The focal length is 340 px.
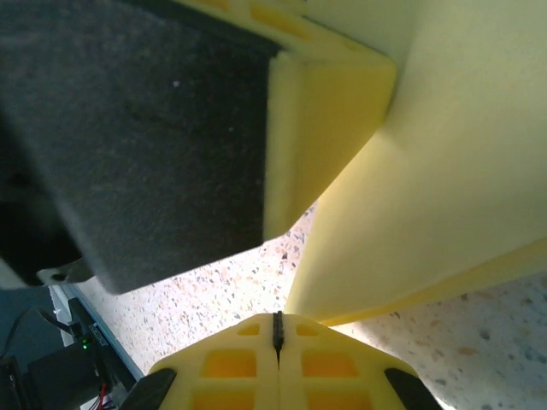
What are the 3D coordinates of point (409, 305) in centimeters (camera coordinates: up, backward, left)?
(-2.4, -8.2, -3.3)

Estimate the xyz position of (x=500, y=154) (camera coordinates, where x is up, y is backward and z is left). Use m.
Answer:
(0.010, -0.062, -0.042)

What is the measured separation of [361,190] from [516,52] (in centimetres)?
3.9

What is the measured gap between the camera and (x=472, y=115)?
0.064 metres

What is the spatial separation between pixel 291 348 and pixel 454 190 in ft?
0.153

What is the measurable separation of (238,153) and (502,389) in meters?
0.077

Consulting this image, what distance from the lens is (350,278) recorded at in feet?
0.293

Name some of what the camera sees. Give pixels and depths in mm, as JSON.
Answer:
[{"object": "paper", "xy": [445, 171], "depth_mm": 68}]

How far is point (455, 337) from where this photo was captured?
77 millimetres

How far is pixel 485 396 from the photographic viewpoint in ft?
0.246

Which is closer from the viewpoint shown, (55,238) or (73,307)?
(55,238)

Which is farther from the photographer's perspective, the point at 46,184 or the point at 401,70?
the point at 401,70

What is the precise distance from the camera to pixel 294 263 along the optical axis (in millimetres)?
111

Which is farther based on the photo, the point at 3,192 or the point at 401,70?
the point at 401,70

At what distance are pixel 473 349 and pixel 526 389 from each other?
11mm

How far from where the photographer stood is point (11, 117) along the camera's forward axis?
0.037 meters

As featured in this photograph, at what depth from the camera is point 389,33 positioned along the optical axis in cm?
7.0

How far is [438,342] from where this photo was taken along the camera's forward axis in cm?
8.0
